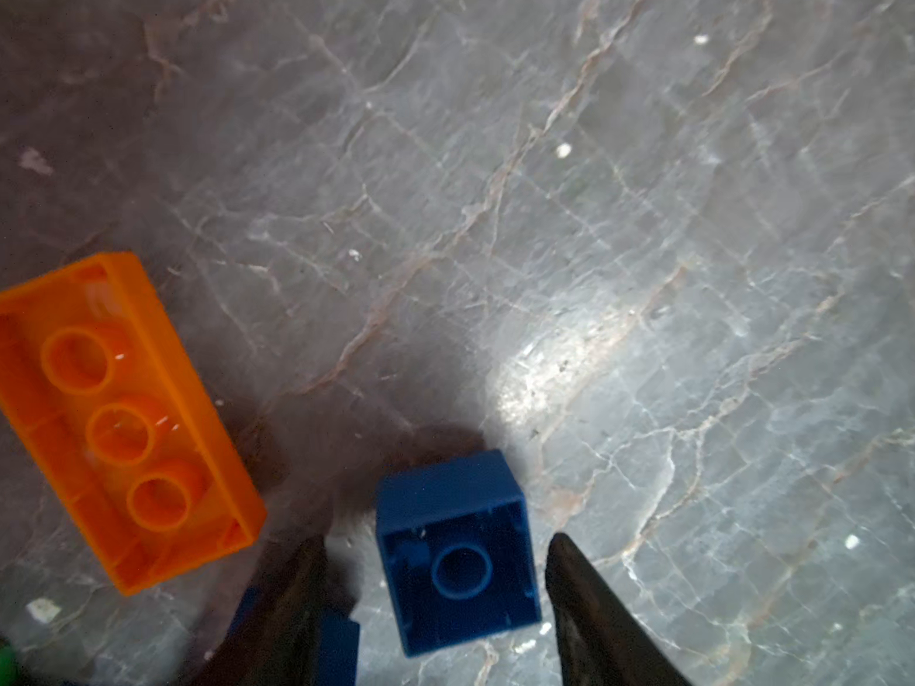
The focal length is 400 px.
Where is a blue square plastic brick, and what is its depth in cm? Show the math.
Pixel: (453, 529)
Edge pixels: (385, 569), (528, 534)
Size in pixels = √((528 - 385)² + (569 - 534)²) = 147 px
Physical size ≈ 3.1 cm
Distance = focal length × physical size / size in pixels = 400 × 3.1 / 147 = 8.4 cm
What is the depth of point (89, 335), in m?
0.078
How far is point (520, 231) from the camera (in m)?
0.095
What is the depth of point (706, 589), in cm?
12.3
